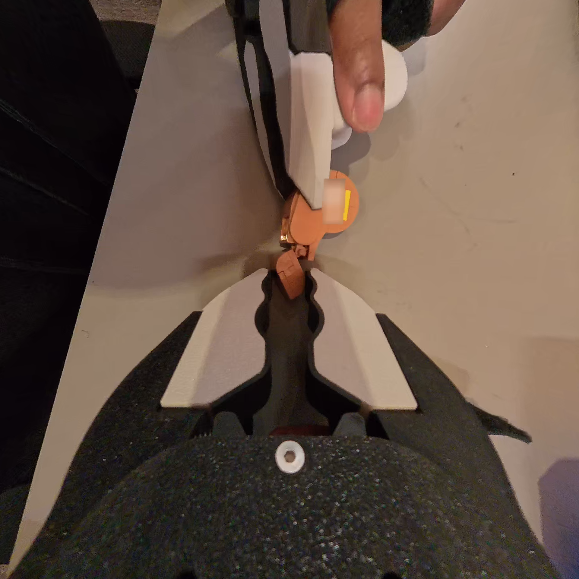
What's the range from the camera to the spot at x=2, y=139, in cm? 11.8 cm
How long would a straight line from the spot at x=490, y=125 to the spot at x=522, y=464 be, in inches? 7.8 in
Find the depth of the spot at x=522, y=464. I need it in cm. 12.4 cm
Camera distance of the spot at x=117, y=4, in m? 1.232 m
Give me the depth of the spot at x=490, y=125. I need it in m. 0.156 m
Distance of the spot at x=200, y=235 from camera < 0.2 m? Yes
